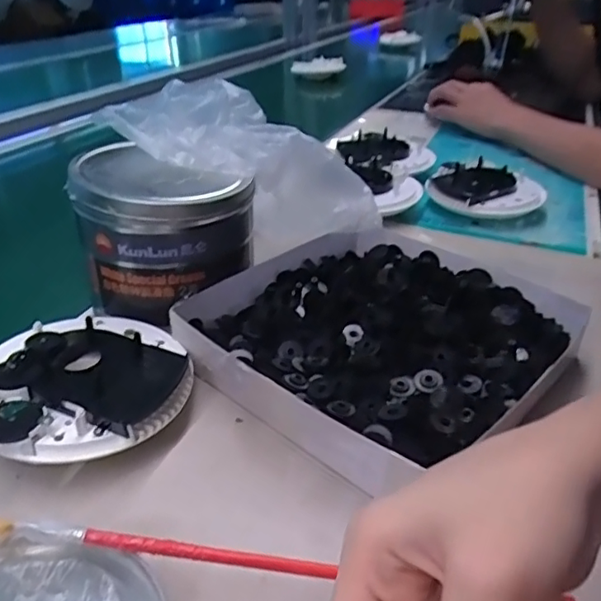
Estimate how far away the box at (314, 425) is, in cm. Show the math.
Edges: (171, 331), (590, 309)
Actual size ≈ 28.5 cm
Apparent size = sqrt((590 - 171)^2 + (331 - 309)^2) = 420 px
Focal length ≈ 570 px
Distance from the camera = focal length * actual size / apparent size = 570 * 28.5 / 420 = 38.7 cm
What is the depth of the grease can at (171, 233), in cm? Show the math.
Edges: (67, 192), (254, 192)
Actual size ≈ 13.8 cm
Apparent size = 254 - 67 = 187 px
Distance from the camera = focal length * actual size / apparent size = 570 * 13.8 / 187 = 42.1 cm
